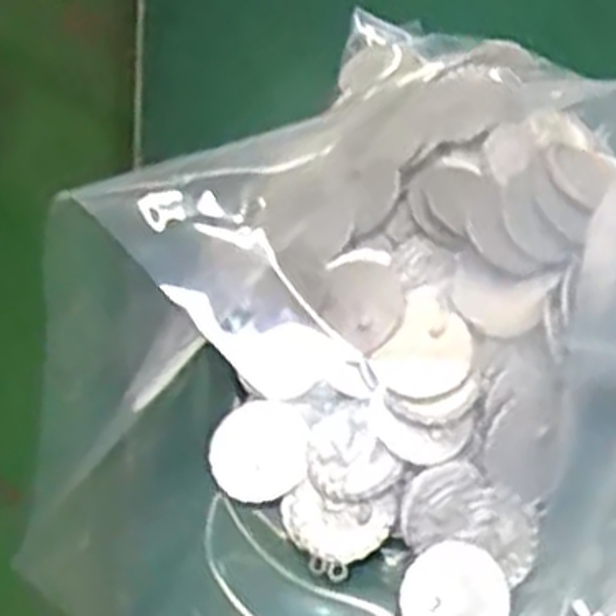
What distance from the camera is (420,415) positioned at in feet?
1.317

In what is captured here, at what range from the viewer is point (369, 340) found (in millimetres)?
409

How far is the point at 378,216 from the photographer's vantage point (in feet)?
1.413

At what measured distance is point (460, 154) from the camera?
1.450 ft

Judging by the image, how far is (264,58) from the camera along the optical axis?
64.6 cm

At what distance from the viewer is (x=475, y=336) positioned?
0.416 metres

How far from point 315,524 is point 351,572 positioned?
0.022 meters

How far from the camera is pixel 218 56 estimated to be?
64.5 centimetres

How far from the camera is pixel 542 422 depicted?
1.307 ft

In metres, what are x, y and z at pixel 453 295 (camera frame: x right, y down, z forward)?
(0.055, -0.005, 0.415)

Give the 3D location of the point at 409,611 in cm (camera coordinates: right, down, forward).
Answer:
(3.5, 10.3, 38.8)

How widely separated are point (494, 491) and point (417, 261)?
89 mm

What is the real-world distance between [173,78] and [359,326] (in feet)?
0.952

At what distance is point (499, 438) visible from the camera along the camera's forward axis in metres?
0.401

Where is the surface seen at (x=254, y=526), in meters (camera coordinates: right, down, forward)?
(-0.018, 0.079, 0.418)
